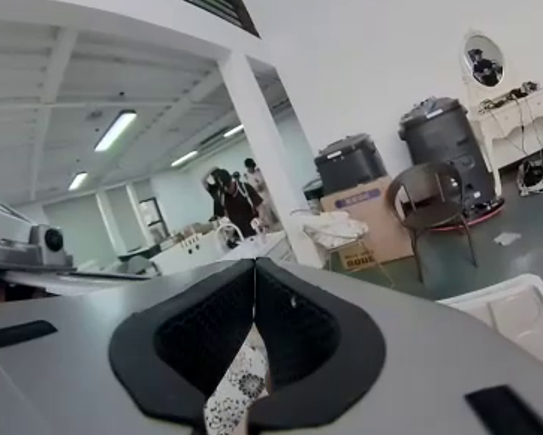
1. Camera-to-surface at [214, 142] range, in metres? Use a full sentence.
From where the picture was taken, the surface at [214, 142] is about 5.10 m away.
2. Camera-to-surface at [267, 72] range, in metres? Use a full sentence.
From where the picture was taken, the surface at [267, 72] is about 2.53 m away.
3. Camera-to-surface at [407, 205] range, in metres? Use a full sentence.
From where the picture was taken, the surface at [407, 205] is about 1.76 m away.
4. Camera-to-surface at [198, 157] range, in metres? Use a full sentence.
From where the picture was taken, the surface at [198, 157] is about 5.84 m away.
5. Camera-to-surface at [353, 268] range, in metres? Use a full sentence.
From where the picture was taken, the surface at [353, 268] is about 1.97 m away.
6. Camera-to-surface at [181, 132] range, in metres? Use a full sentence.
From where the picture was taken, the surface at [181, 132] is about 4.16 m away.
